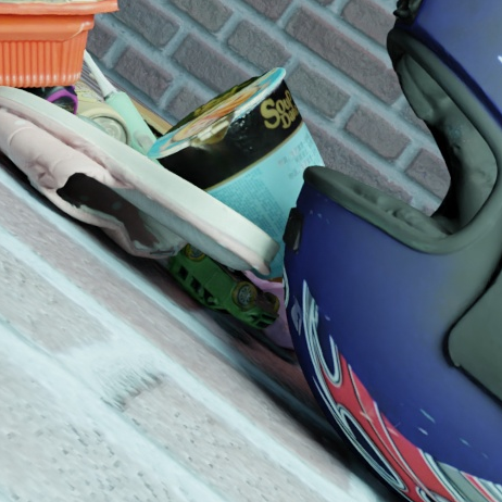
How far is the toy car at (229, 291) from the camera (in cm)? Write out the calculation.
Edge pixels: (168, 260), (276, 319)
True size: about 8.3 cm
Size in pixels = sqrt((276 - 168)^2 + (319 - 260)^2) = 123 px
Focal length: about 1000 px
Depth = focal length * true size / size in pixels = 1000 * 8.3 / 123 = 67.5 cm
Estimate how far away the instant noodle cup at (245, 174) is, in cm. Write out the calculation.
Edge pixels: (157, 137), (282, 274)
True size: about 12.9 cm
Size in pixels = sqrt((282 - 157)^2 + (274 - 137)^2) = 185 px
Depth = focal length * true size / size in pixels = 1000 * 12.9 / 185 = 69.7 cm
